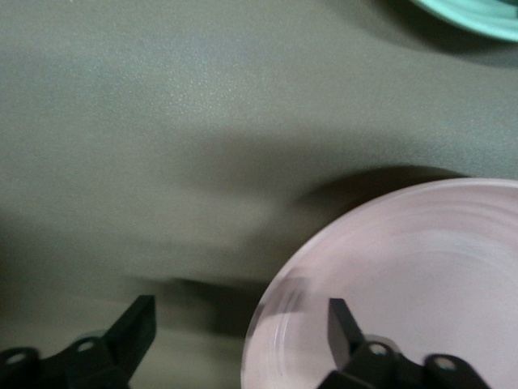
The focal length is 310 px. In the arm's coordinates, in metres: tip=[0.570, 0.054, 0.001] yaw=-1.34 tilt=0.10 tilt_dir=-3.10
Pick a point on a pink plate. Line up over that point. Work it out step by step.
Pink plate: pixel (421, 284)
Where the gripper would land: (242, 312)
Gap right in the picture ~ 0.093 m
Gap up in the picture ~ 0.017 m
Picture right, in the arm's axes = (cos(yaw), sin(yaw)) = (cos(-1.34), sin(-1.34)) = (0.229, -0.973)
Picture up, in the arm's axes = (-sin(yaw), cos(yaw)) = (0.973, 0.229)
Move = gap right * picture right + gap up * picture up = 0.093 * (0.229, -0.973) + 0.017 * (0.973, 0.229) = (0.038, -0.087) m
Target = tip + move = (0.570, 0.054) + (0.038, -0.087) = (0.608, -0.033) m
Distance to move = sqrt(0.038**2 + (-0.087)**2) = 0.095 m
Lined up already (within 0.02 m)? 0.095 >= 0.02, so no
